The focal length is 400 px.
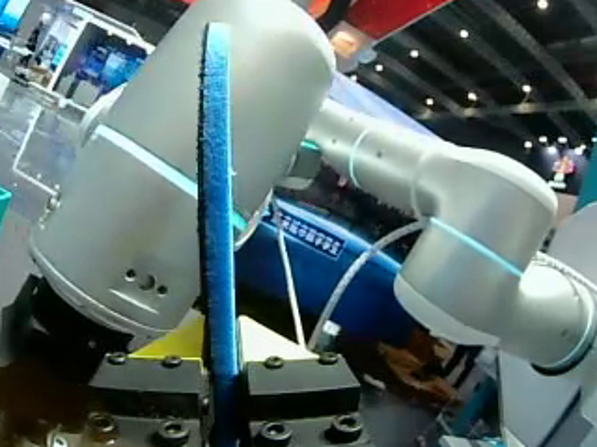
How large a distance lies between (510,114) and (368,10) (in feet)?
11.90

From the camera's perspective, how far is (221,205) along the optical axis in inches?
3.77

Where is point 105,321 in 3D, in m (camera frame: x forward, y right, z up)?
(0.164, -0.087, -0.048)

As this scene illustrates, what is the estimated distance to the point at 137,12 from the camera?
5972 millimetres

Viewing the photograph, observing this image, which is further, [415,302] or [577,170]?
[577,170]

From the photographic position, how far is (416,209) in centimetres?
41.2

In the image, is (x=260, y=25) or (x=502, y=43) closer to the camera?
(x=260, y=25)

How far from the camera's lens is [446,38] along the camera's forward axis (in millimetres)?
6243

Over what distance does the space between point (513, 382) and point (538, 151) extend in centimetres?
814.4

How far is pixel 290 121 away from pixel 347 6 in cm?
625.7

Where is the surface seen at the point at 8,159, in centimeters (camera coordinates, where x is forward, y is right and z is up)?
(322.6, -295.6, 58.9)

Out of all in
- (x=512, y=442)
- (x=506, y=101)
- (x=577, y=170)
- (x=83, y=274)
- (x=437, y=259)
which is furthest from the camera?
(x=506, y=101)

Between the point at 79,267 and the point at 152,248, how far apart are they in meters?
0.04

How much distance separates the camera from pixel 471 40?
5902mm

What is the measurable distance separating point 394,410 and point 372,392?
0.776 feet

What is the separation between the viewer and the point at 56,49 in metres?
5.46

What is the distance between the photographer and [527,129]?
6998 millimetres

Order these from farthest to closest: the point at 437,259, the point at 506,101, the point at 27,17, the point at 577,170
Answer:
the point at 506,101 > the point at 577,170 > the point at 27,17 > the point at 437,259

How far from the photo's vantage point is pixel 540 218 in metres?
0.34

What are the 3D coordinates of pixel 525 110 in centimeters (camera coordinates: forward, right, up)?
(650.2, 445.3, 197.6)

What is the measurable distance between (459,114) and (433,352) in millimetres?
5520

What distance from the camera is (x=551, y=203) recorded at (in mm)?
341

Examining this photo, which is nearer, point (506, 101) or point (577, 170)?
point (577, 170)
